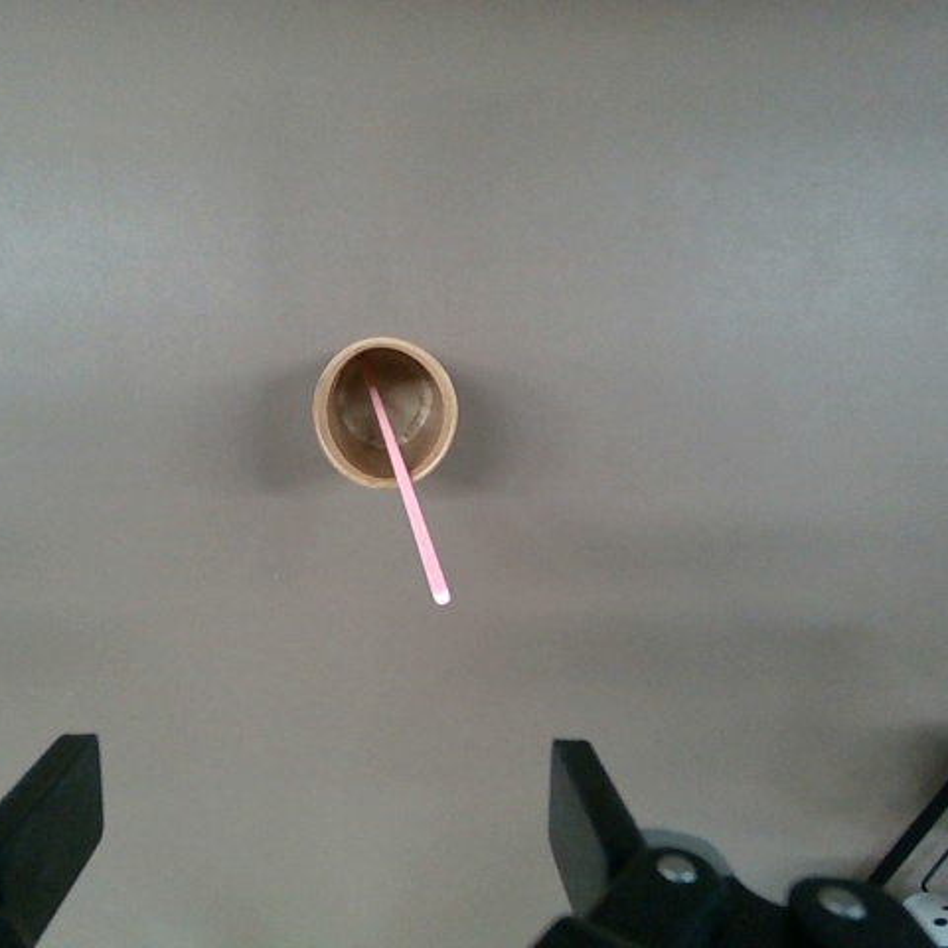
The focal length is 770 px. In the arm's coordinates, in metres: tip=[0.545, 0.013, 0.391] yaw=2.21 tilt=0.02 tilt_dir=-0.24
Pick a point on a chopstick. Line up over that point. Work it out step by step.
Chopstick: pixel (411, 506)
Spot straight below the gripper: (372, 490)
Error right in the picture ~ 0.024 m
Error up in the picture ~ 0.015 m (measured in the arm's xy plane; from this camera angle, the point appears below the landing spot)
Picture right, in the arm's axes = (cos(yaw), sin(yaw)) = (cos(2.21), sin(2.21)) = (-0.597, 0.803)
Picture up, in the arm's axes = (-sin(yaw), cos(yaw)) = (-0.803, -0.597)
Move = error right * picture right + error up * picture up = 0.024 * (-0.597, 0.803) + 0.015 * (-0.803, -0.597) = (-0.026, 0.010) m
Goal = tip + move = (0.545, 0.013) + (-0.026, 0.010) = (0.519, 0.023) m
Length of the move = sqrt((-0.026)**2 + 0.010**2) = 0.028 m
Lined up to begin with (within 0.02 m)? 0.028 >= 0.02, so no
